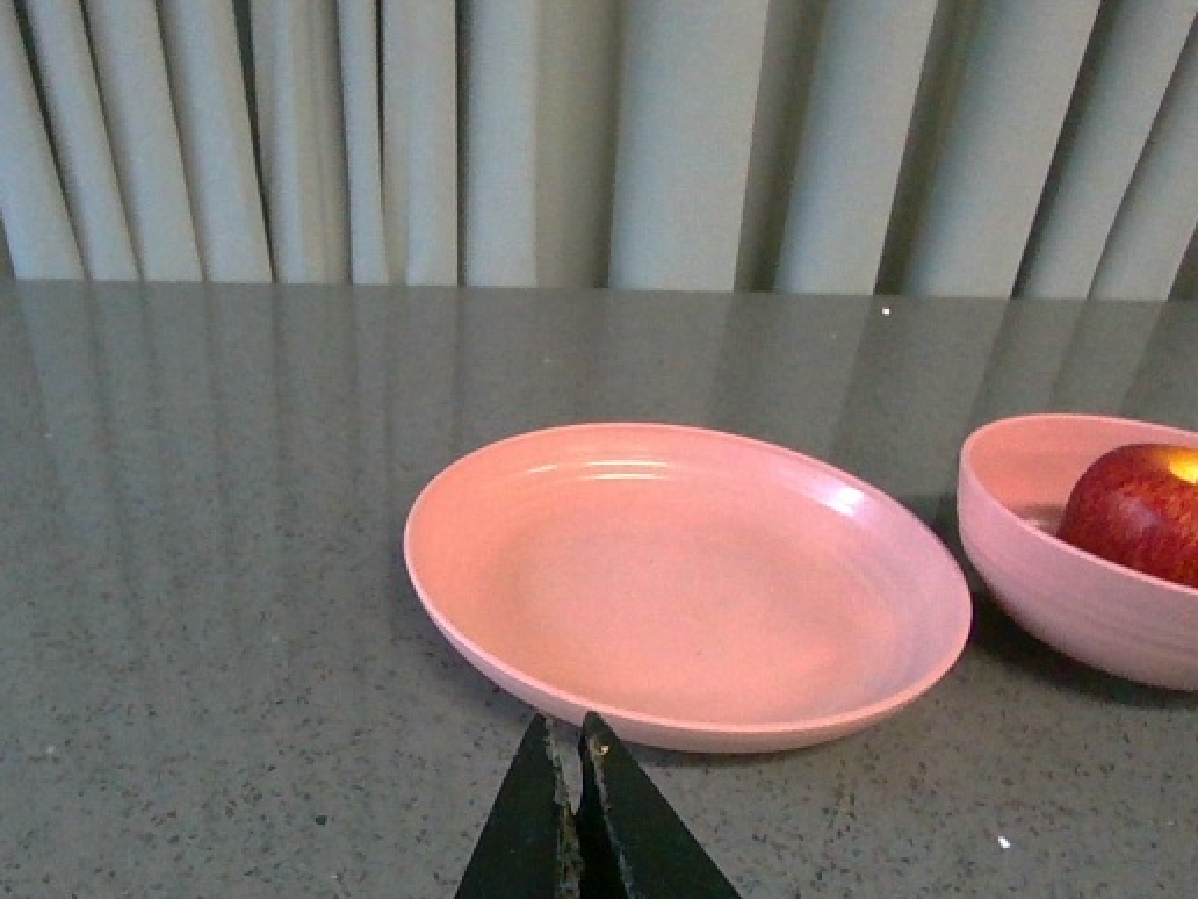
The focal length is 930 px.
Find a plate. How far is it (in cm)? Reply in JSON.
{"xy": [709, 588], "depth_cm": 35.7}
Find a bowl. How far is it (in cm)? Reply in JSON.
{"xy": [1131, 623], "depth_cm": 28.3}
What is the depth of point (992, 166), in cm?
65.8
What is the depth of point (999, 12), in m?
0.615
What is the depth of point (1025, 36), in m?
0.613
